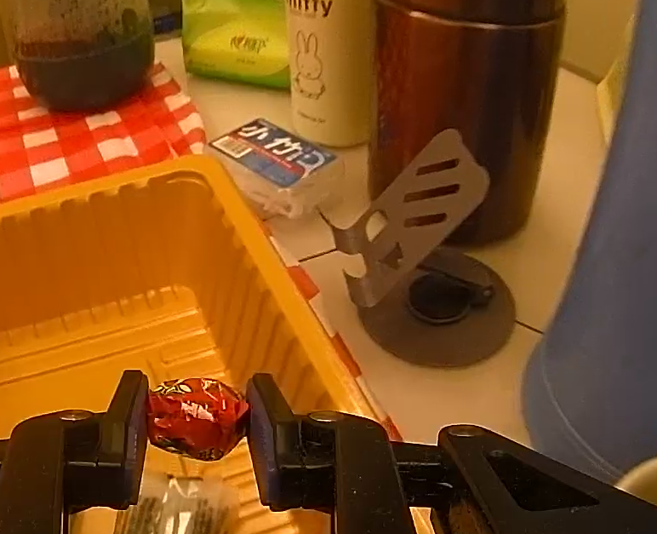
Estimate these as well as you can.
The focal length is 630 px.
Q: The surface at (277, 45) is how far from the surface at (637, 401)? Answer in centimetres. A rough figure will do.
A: I'd say 41 cm.
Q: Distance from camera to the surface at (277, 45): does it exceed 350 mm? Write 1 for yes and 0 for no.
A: 1
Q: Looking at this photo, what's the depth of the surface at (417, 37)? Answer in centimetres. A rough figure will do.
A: Roughly 32 cm from the viewpoint.
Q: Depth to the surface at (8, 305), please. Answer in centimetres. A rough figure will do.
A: The camera is 31 cm from the surface at (8, 305).
